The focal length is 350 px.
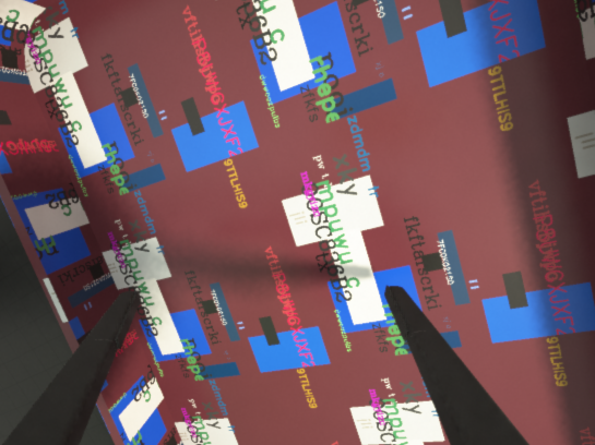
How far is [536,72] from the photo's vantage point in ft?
0.33

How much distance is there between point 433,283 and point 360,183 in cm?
4.2

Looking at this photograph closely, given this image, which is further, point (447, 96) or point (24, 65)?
point (24, 65)

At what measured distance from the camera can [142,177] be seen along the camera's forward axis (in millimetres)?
135

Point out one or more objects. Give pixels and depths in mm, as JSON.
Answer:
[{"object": "tray", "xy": [316, 192], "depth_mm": 123}]

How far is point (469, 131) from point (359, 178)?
35 millimetres

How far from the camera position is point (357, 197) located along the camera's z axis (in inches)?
4.74

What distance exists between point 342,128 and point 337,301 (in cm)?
6.3

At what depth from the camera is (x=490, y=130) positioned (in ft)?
0.35

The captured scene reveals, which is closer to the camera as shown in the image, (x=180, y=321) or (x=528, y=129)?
(x=528, y=129)

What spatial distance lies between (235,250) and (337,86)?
0.07m

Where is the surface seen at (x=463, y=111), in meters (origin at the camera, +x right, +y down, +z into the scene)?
(0.050, -0.033, 0.107)

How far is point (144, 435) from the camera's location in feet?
0.48

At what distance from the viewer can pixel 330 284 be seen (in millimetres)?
131

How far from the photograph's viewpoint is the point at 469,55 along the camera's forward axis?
0.10 m

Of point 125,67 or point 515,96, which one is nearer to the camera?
point 515,96

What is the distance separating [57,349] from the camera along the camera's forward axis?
0.570ft

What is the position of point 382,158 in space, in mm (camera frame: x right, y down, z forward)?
(28, -21, 115)
